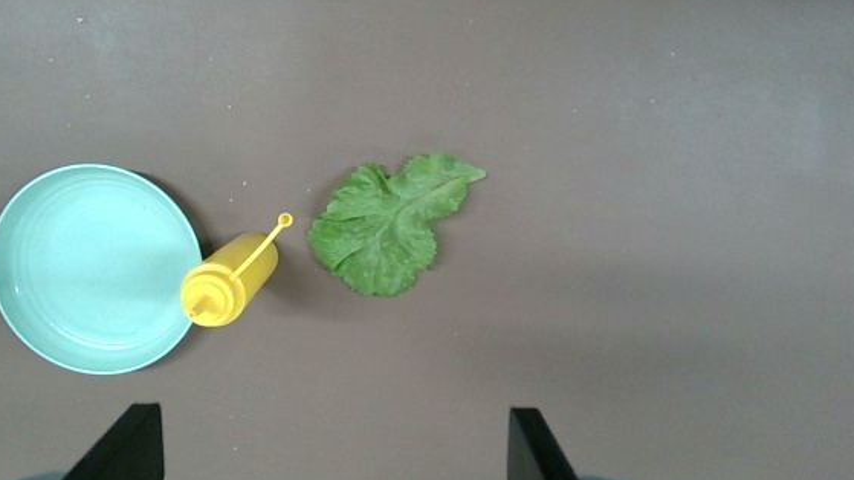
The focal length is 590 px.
Operator: tool tip to the yellow squeeze bottle at (220, 286), distance please
Use cm. Use a full sentence.
Robot: The gap between the jaw tips and the yellow squeeze bottle at (220, 286) is about 27.2 centimetres.
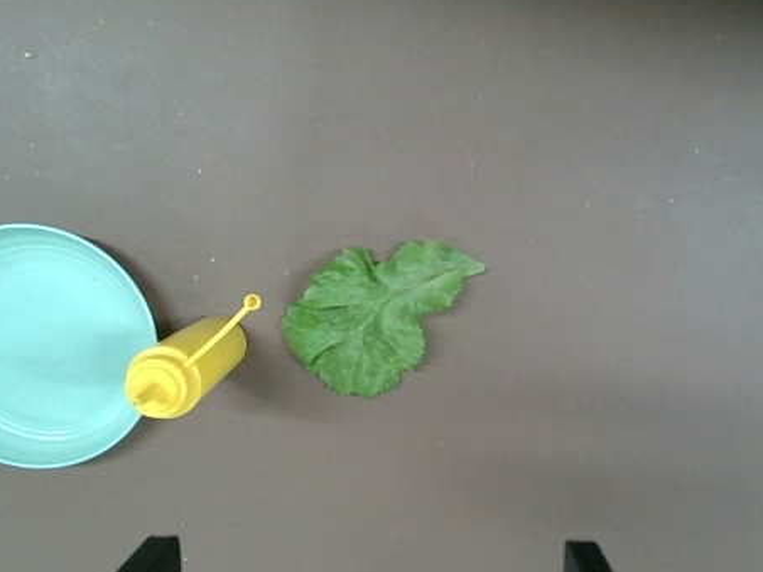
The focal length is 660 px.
Operator: tool tip to the yellow squeeze bottle at (174, 373), distance please
Use cm. Use a full sentence.
Robot: The gap between the jaw tips and the yellow squeeze bottle at (174, 373) is about 27.3 centimetres.
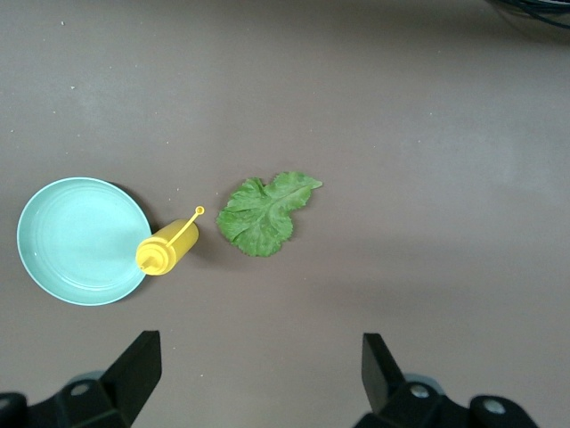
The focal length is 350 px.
Operator: tool tip to the yellow squeeze bottle at (158, 253), distance please
Use cm. Use a full sentence.
Robot: The gap between the jaw tips and the yellow squeeze bottle at (158, 253) is about 27.0 centimetres.
